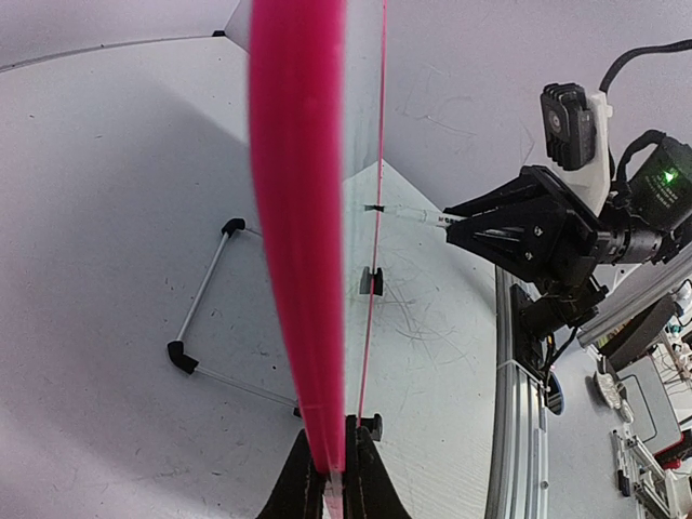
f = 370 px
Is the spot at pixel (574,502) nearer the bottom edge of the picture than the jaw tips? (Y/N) Y
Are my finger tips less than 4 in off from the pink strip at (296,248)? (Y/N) Y
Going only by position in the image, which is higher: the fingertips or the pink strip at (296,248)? the pink strip at (296,248)
